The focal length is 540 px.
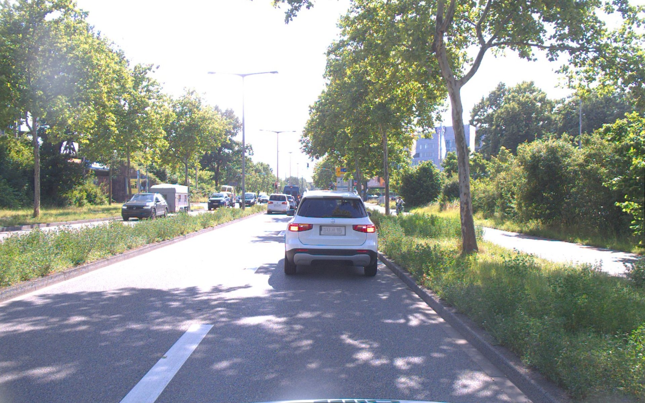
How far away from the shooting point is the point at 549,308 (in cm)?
646

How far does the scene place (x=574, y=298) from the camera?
19.1 feet

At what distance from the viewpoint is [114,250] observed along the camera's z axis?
1213cm

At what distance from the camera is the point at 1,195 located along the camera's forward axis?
42097 mm

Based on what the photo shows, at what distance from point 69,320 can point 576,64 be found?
13.4 metres

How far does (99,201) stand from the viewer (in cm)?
6089

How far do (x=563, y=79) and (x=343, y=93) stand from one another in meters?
12.1

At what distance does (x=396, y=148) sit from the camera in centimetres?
4085

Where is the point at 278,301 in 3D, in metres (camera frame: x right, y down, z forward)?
(-0.71, 1.44, 7.94)

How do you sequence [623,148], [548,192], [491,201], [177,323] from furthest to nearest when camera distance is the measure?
1. [491,201]
2. [548,192]
3. [623,148]
4. [177,323]

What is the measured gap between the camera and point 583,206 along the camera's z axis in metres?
21.4

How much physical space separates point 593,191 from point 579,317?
16.6 m

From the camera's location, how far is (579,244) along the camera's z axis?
18503 mm

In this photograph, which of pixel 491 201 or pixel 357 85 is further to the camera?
pixel 491 201

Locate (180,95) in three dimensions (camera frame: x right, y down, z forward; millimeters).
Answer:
(-16493, -10970, 60640)

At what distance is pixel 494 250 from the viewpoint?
45.8 ft

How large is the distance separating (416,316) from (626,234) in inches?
579

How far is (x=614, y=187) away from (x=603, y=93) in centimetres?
266

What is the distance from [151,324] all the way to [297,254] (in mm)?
3876

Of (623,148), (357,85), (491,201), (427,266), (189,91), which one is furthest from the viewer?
(189,91)

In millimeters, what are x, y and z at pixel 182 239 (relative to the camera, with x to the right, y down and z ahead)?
(-4802, 1315, 17878)

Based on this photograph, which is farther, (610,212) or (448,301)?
(610,212)

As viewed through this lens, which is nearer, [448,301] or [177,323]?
[177,323]
